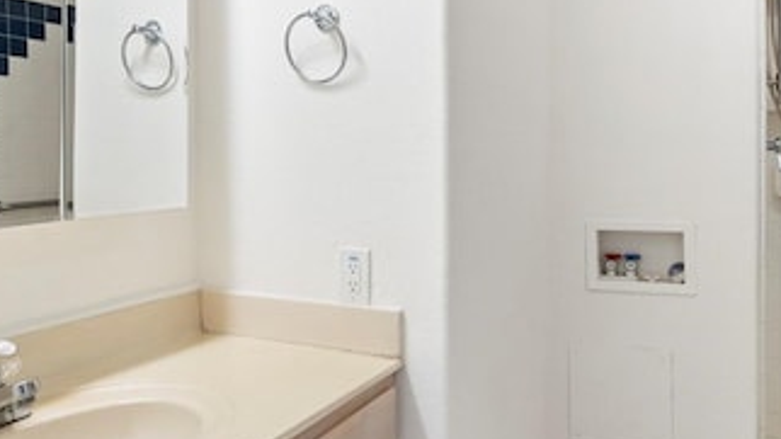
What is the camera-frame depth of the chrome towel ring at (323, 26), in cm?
154.7
